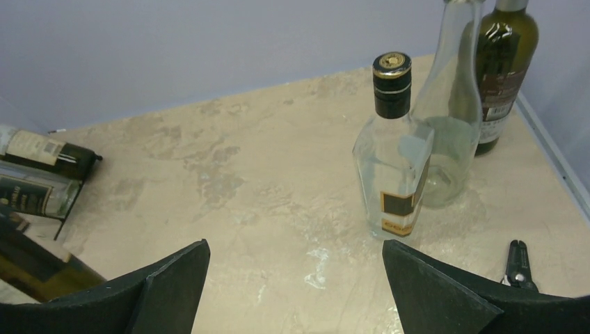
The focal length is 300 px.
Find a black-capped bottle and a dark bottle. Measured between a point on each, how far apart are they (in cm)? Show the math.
Black-capped bottle: at (392, 149), depth ≈ 27.3 cm
Dark bottle: at (31, 149), depth ≈ 59.4 cm
Gap in the image plane ≈ 61.9 cm
Depth gap = 59.4 − 27.3 = 32.1 cm
Total distance = √(gap in the image plane² + depth gap²) = √(61.9² + 32.1²) = 69.7 cm
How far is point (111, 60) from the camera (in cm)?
67.2
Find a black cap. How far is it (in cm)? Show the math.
Pixel: (392, 64)
Edge pixels: (391, 52), (391, 118)
Size in pixels = 118 − 52 = 66 px
True size ≈ 5.2 cm
Distance from the camera = focal length × true size / size in pixels = 300 × 5.2 / 66 = 23.6 cm
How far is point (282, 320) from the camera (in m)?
0.41
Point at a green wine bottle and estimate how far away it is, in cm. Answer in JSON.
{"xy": [42, 269], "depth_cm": 29.7}
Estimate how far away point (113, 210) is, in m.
0.60
